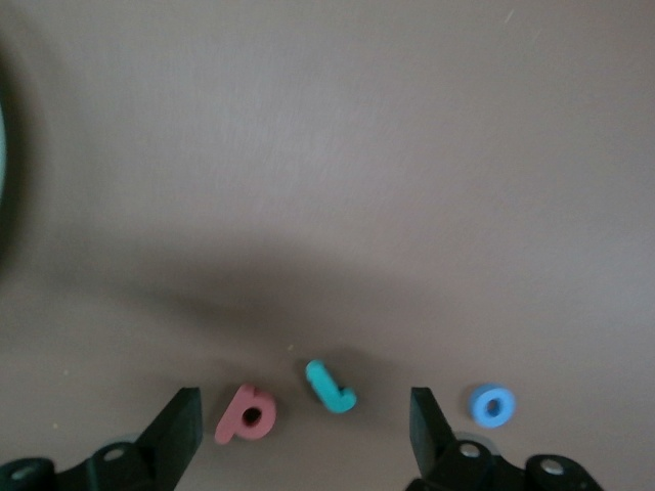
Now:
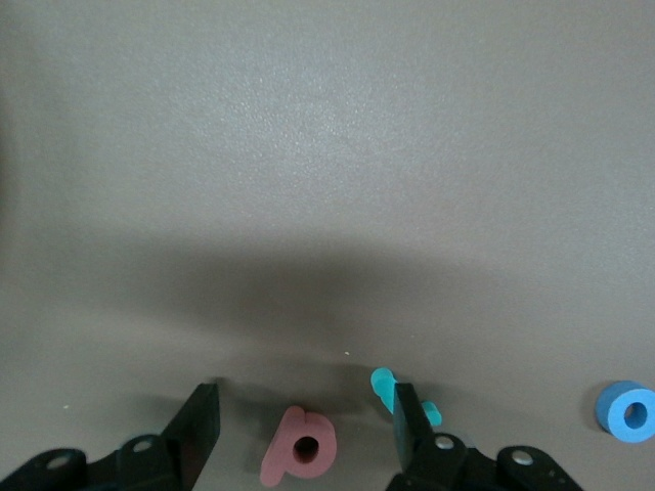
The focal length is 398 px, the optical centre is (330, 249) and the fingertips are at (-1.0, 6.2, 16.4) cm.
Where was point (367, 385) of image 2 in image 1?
[303, 372]
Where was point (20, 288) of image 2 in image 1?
[41, 278]
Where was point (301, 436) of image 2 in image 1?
[249, 407]
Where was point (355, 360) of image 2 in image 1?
[296, 352]
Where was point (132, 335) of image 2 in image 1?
[127, 320]
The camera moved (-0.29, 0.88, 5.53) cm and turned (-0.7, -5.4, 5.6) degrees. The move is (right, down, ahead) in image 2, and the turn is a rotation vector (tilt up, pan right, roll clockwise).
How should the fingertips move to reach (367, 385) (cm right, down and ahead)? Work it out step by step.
Same point in image 1: (303, 372)
Lens distortion: small
Without the rotation = (303, 372) rotated by (0.7, 5.4, -5.6) degrees = (352, 367)
Parallax in y = 367 − 385 = -18 px
Pixels from centre = 367 − 249 = 118 px
Depth = (focal length × move down − pixels from centre × move ahead) / parallax = (398 × 0.88 − 118 × 5.53) / (-18) = (350.24 − 652.54) / (-18) = -302.3 / (-18) = 16.8 cm
Right of the camera = (x − centre x) × depth / focal length = (367 − 330) × 16.8 / 398 = 1.6 cm
Down from the camera = (y − centre y) × depth / focal length = (385 − 249) × 16.8 / 398 = 5.7 cm
Offset = (right, down, depth) − fingertips = (1.6, 5.7, 16.8) − (-1.0, 6.2, 16.4) = (2.6, -0.5, 0.4) cm
Would closing now pinch that exact spot? maybe
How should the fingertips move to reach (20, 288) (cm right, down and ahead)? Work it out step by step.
Same point in image 1: (41, 278)
Lens distortion: small
Without the rotation = (41, 278) rotated by (0.7, 5.4, -5.6) degrees = (99, 296)
Parallax in x = 99 − 20 = 79 px
Pixels from centre = 99 − 330 = -231 px
Depth = (focal length × move right − pixels from centre × move ahead) / parallax = (398 × (-0.29) − (-231) × 5.53) / 79 = (-115.42 − (-1277.43)) / 79 = 1162.01 / 79 = 14.7 cm
Right of the camera ≈ -11.6 cm
Down from the camera ≈ 1.5 cm
Offset = (right, down, depth) − fingertips = (-11.6, 1.5, 14.7) − (-1.0, 6.2, 16.4) = (-10.6, -4.7, -1.7) cm
Would closing now pinch that exact spot? no
